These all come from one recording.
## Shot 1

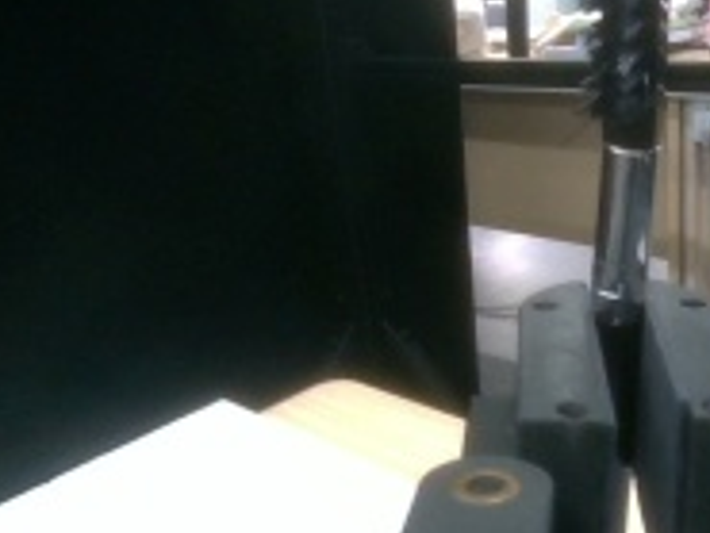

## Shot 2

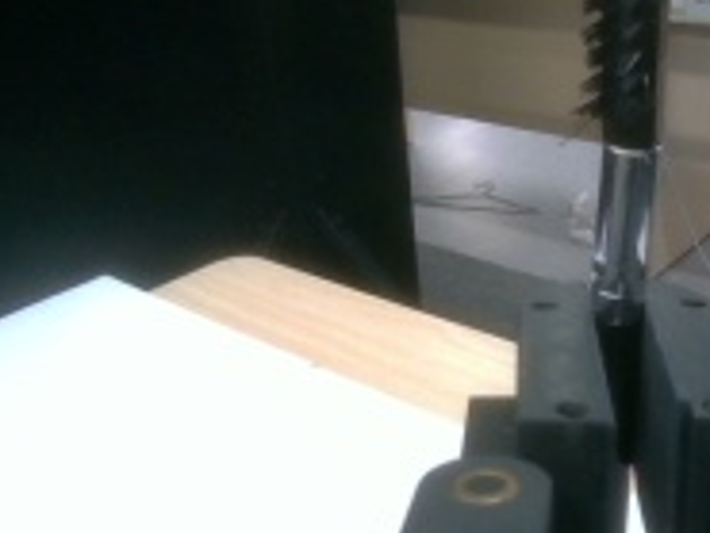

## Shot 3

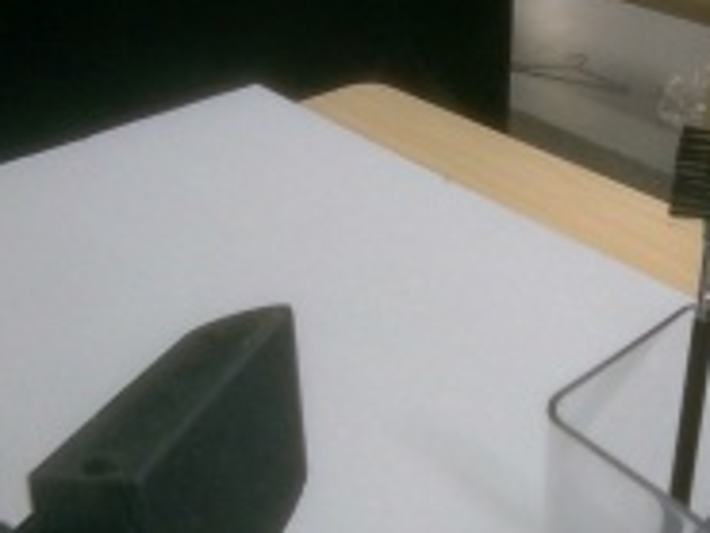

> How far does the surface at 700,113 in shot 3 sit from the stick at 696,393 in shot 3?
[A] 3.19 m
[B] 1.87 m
B
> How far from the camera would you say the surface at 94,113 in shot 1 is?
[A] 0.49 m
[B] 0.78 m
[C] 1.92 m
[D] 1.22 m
D
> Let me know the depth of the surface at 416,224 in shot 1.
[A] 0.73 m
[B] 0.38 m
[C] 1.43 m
C
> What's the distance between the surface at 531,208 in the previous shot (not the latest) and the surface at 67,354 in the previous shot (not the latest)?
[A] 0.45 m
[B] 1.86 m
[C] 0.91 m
B
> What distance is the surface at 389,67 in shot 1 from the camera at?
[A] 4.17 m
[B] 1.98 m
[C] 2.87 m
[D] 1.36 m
D
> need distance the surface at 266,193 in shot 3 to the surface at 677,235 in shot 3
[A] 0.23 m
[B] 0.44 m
A
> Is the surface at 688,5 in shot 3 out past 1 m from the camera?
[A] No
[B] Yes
B
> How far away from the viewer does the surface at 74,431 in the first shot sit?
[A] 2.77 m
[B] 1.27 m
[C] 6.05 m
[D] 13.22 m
B
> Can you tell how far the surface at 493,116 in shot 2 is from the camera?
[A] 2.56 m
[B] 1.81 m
B
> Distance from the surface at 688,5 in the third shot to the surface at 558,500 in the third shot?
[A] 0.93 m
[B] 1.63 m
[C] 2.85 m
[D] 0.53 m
B
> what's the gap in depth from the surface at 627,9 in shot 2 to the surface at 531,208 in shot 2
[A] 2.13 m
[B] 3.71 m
A
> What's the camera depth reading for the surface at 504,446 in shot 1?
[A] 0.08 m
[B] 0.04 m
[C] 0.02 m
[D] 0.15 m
A
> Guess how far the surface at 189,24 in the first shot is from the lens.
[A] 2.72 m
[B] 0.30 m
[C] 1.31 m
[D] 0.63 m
C
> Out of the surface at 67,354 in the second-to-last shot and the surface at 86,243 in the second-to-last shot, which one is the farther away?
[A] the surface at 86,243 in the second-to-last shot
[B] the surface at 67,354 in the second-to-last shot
A
